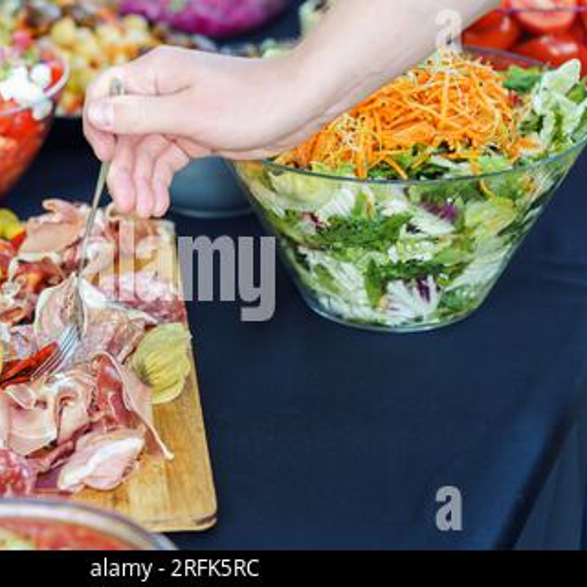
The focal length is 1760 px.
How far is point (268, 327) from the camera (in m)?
1.371
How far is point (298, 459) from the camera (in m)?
1.212
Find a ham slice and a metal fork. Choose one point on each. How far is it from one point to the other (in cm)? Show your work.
Ham slice: at (35, 411), depth ≈ 119.0 cm
Metal fork: at (76, 325), depth ≈ 127.9 cm
Offset across the image ≈ 6.1 cm
Depth offset = 127.9 − 119.0 = 8.9 cm
Total distance = √(offset across the image² + depth offset²) = √(6.1² + 8.9²) = 10.8 cm
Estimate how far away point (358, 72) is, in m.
1.201
